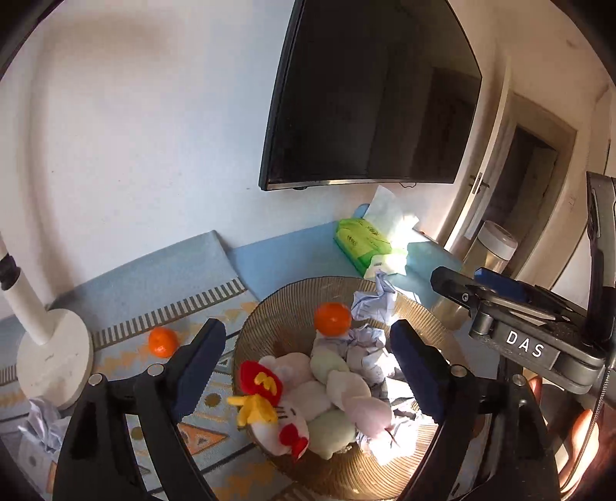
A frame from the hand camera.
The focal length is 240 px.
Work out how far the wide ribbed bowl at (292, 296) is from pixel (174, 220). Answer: 20.6 cm
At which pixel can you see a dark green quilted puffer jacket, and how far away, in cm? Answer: I don't see any dark green quilted puffer jacket in this image.
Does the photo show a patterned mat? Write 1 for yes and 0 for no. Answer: 1
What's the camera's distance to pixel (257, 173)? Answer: Depth: 35.7 cm.
